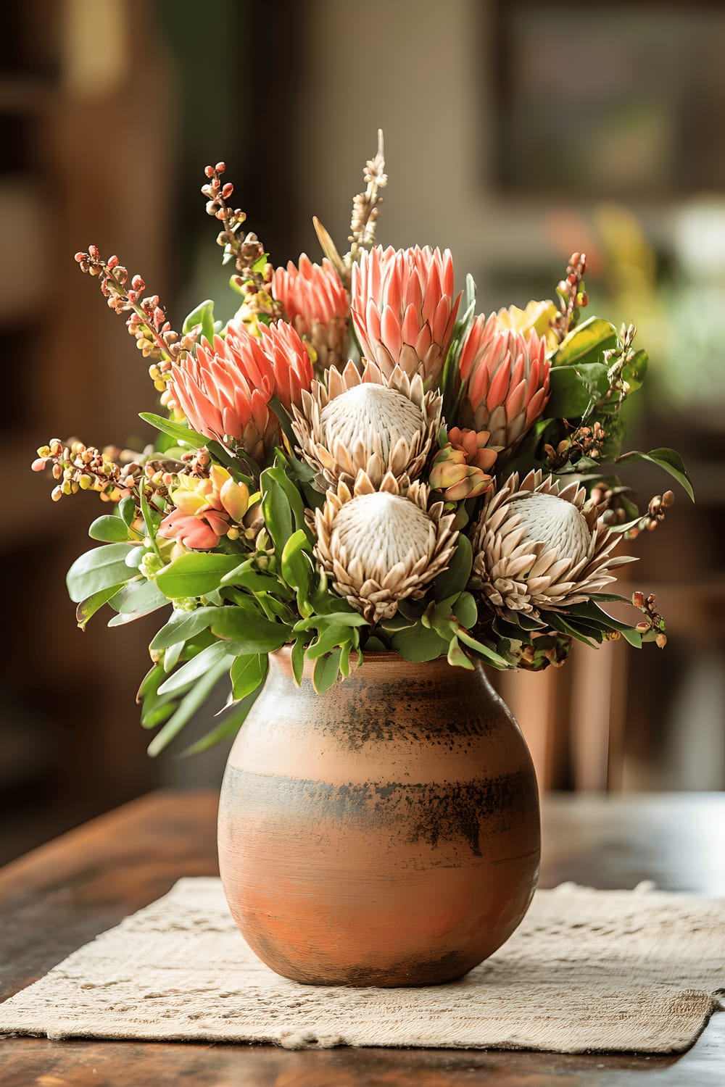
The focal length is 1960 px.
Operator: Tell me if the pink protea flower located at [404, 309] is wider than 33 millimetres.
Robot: Yes.
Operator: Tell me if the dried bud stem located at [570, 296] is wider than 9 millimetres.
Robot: Yes.
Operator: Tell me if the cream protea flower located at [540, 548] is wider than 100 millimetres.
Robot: No.
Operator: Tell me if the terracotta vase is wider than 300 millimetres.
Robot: No.
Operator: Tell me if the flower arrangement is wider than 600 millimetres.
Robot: No.
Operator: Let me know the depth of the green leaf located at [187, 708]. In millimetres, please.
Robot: About 1389 millimetres.
